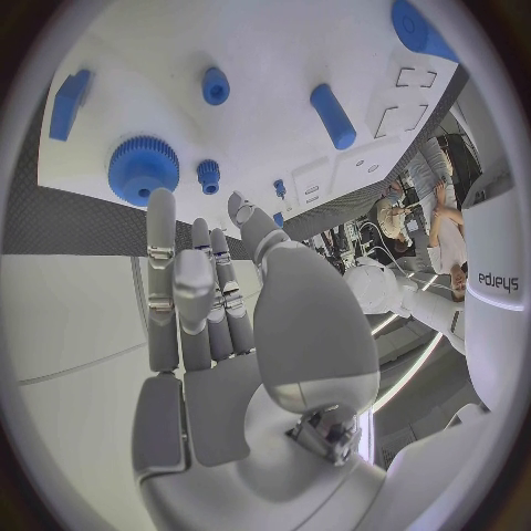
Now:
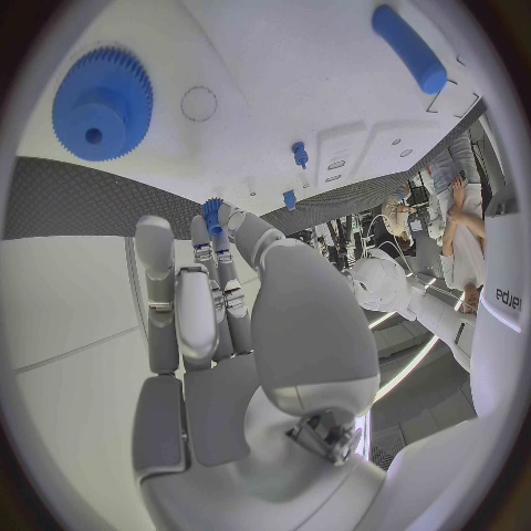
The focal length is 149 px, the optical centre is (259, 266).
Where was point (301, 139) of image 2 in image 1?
[280, 178]
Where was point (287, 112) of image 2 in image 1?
[265, 164]
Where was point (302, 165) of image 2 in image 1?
[282, 197]
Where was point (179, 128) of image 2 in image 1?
[194, 182]
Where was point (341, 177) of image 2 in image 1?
[319, 197]
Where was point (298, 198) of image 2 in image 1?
[285, 218]
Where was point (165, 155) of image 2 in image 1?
[183, 198]
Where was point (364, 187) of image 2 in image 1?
[346, 200]
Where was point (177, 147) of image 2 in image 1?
[192, 193]
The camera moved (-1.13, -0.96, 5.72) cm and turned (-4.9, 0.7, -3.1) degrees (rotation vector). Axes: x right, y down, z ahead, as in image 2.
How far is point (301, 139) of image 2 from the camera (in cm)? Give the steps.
Same point in image 1: (280, 178)
Lens distortion: too large to triangulate
Estimated depth: about 13.0 cm
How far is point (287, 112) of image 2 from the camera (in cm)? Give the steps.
Same point in image 1: (265, 164)
Lens distortion: too large to triangulate
Estimated depth: about 9.5 cm
